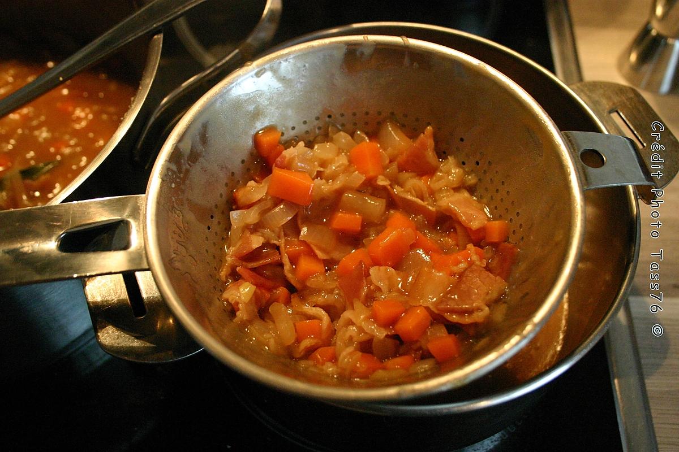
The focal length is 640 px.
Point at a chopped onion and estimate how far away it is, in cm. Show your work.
Position in the image: (363, 205)
Opposite edges: (340, 199), (383, 211)
Size in the image = √((383 − 340)² + (211 − 199)²) = 45 px
Actual size ≈ 2.2 cm
Depth = focal length × actual size ÷ size in the image = 640 × 2.2 ÷ 45 = 31.3 cm
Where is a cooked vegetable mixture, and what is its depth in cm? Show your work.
Position in the image: (362, 253)
Opposite edges: (232, 229), (505, 282)
Size in the image = √((505 − 232)² + (282 − 229)²) = 278 px
Actual size ≈ 12.9 cm
Depth = focal length × actual size ÷ size in the image = 640 × 12.9 ÷ 278 = 29.7 cm
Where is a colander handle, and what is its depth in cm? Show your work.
Position in the image: (607, 160)
Opposite edges: (561, 133), (654, 182)
Size in the image = √((654 − 561)² + (182 − 133)²) = 105 px
Actual size ≈ 4.4 cm
Depth = focal length × actual size ÷ size in the image = 640 × 4.4 ÷ 105 = 26.8 cm
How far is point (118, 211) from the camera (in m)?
0.254
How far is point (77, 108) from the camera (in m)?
0.417
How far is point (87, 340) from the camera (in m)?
0.343
